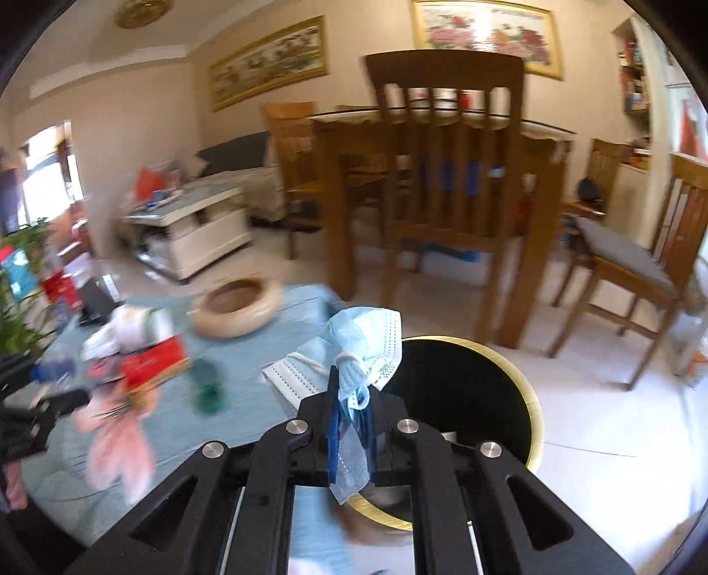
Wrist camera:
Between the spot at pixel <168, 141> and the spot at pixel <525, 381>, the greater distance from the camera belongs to the spot at pixel <168, 141>.
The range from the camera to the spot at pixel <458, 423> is 0.367m.
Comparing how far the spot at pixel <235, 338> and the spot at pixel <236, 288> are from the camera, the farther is the spot at pixel <236, 288>.
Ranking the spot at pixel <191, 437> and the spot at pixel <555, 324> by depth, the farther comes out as the spot at pixel <555, 324>.
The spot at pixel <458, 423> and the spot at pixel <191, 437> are 0.363m apart.
